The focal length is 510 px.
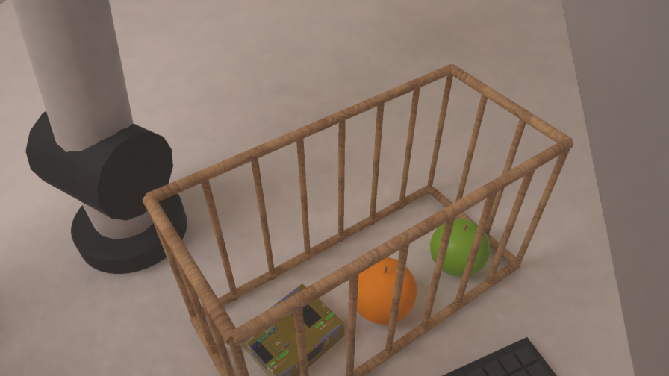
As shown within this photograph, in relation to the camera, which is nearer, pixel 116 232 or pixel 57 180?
pixel 57 180

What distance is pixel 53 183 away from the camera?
1.806ft

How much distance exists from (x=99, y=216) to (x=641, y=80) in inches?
100.55

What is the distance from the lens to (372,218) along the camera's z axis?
653mm

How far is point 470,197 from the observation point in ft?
1.373

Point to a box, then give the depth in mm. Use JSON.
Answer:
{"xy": [282, 342], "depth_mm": 514}

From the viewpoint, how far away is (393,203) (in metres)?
0.674

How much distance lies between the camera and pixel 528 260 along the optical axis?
0.620 metres

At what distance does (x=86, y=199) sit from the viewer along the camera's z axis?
1.704 feet

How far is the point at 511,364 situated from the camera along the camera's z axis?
51.0 cm

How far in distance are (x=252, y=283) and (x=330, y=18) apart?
668 millimetres

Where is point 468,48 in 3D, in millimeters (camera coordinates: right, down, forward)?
(256, -266, 970)

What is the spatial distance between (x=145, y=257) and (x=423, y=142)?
0.427m

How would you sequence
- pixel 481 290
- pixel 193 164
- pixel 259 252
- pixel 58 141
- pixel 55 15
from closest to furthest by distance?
pixel 55 15, pixel 58 141, pixel 481 290, pixel 259 252, pixel 193 164

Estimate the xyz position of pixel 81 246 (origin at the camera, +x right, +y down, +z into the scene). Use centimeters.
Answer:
(-29.5, 6.8, 59.4)

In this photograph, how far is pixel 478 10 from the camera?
1.079m

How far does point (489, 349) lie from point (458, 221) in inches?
5.57

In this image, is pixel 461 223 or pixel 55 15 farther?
pixel 461 223
